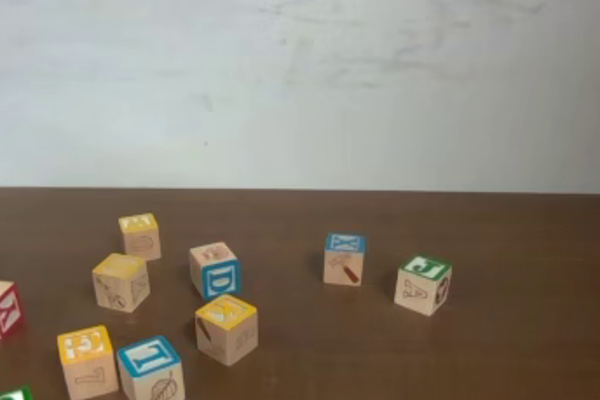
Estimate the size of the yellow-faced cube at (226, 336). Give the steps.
Actual size ≈ 4.5 cm
Edges: (226, 296), (226, 364)
Size in the image = 364 - 296 = 68 px
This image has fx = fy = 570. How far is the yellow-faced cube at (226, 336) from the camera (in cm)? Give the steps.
Distance = focal length × actual size / size in the image = 570 × 4.5 / 68 = 37.7 cm
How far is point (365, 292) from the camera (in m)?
0.449
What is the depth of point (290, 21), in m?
0.544
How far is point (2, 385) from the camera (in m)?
0.362
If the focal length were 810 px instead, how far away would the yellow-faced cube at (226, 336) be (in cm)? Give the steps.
Distance = focal length × actual size / size in the image = 810 × 4.5 / 68 = 53.6 cm
